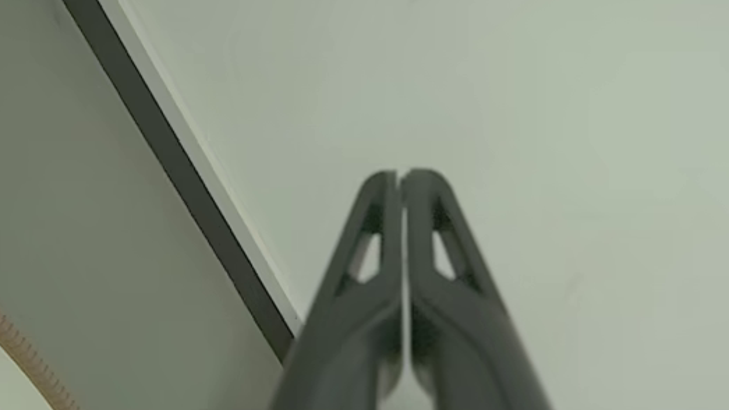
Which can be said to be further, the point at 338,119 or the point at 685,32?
the point at 338,119

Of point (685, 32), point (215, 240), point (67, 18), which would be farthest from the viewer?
point (215, 240)

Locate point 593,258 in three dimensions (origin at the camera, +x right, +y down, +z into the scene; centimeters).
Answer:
(28.8, 6.7, 85.1)

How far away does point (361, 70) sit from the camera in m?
0.758

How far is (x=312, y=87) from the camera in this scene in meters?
0.780

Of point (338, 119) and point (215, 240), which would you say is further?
point (215, 240)

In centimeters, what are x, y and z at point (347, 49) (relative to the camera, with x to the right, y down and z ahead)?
(-1.7, -17.4, 74.7)

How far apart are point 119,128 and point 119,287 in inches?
7.51

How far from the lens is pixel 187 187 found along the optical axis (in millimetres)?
885

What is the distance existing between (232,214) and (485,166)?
1.086ft

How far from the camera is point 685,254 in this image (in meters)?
0.825

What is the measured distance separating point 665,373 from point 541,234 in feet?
0.945

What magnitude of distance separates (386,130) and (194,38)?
0.246 m

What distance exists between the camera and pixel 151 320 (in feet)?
2.630

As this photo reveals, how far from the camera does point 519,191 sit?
813mm

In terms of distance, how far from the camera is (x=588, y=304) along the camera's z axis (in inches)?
35.12

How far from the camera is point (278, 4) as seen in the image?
729 millimetres

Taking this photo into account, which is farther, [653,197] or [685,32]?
[653,197]

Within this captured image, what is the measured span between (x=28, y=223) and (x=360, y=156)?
363 mm

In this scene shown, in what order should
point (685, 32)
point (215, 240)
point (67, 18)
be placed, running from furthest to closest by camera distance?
point (215, 240), point (67, 18), point (685, 32)

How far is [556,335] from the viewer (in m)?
0.931

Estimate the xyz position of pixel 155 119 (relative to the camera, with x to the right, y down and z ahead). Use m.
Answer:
(-0.254, -0.105, 0.831)

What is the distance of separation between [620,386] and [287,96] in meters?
0.615
